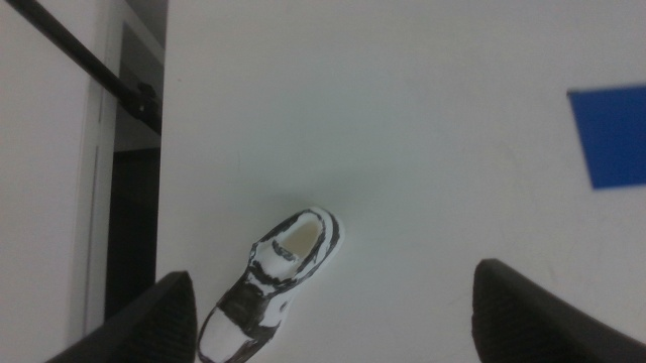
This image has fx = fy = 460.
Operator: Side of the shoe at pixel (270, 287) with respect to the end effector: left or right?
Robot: left
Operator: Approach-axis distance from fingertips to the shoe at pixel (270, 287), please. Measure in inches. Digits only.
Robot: 7.5
